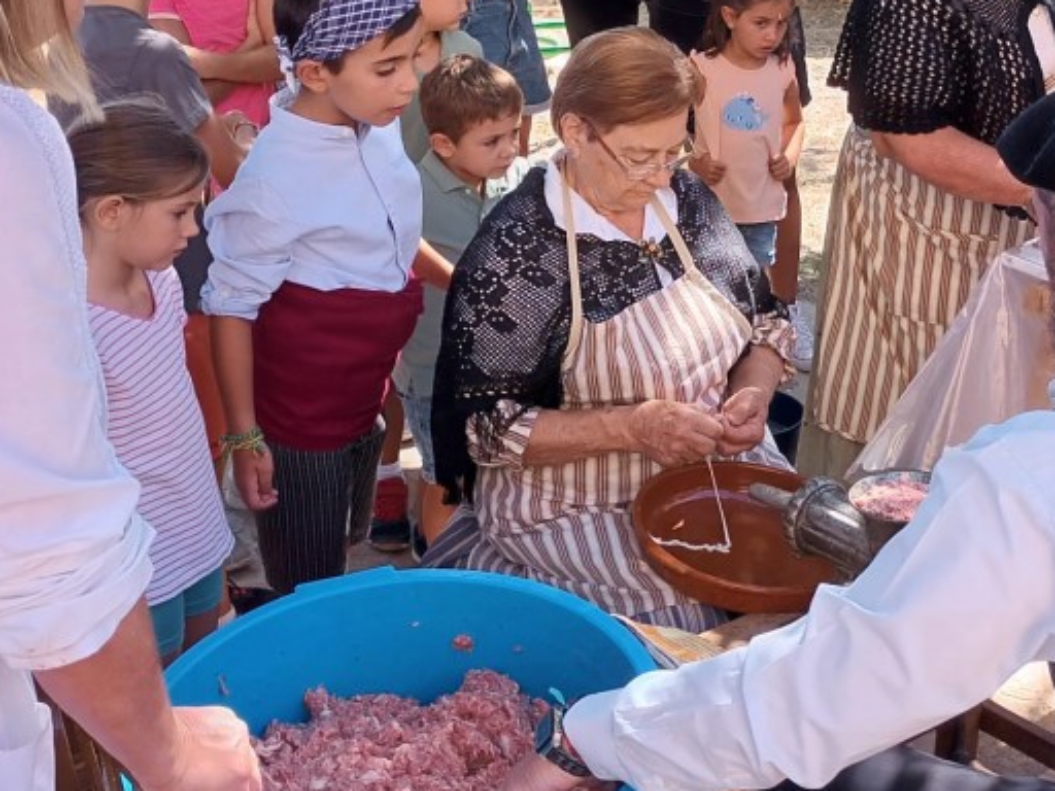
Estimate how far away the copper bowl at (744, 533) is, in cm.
243.6
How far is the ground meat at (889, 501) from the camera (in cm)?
224.4
